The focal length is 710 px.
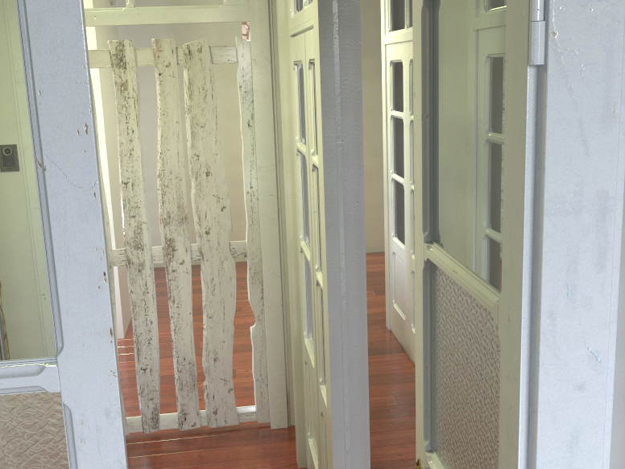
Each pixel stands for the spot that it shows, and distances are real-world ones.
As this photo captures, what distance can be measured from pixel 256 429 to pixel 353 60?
2.57 meters

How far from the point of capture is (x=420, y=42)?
50.6 inches

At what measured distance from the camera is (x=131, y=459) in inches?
146

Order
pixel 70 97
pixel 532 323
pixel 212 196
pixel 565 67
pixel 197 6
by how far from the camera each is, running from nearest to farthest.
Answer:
pixel 70 97
pixel 565 67
pixel 532 323
pixel 197 6
pixel 212 196

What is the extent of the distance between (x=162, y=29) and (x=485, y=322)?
20.7ft

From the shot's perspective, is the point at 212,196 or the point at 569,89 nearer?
the point at 569,89

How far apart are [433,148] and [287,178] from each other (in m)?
1.98

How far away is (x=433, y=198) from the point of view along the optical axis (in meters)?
1.32

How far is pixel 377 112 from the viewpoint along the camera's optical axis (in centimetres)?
727

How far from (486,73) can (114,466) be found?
0.73 meters

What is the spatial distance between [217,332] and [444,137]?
2813 millimetres

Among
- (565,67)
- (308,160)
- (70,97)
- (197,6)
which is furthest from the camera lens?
(197,6)

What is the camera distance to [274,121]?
3.61 meters

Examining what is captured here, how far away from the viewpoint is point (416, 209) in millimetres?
1386

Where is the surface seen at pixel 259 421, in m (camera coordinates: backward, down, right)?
(-4.01, 1.04, -0.29)

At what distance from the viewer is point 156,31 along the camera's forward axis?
22.3ft

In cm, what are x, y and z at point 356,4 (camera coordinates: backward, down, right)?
(-195, -63, 12)

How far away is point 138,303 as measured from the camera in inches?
148

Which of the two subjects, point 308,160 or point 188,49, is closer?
point 308,160

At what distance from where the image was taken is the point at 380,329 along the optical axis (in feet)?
17.7

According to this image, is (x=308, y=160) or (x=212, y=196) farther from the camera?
(x=212, y=196)

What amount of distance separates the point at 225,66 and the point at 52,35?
639 cm

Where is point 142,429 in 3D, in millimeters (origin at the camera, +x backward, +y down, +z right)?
(-3938, 1065, -930)
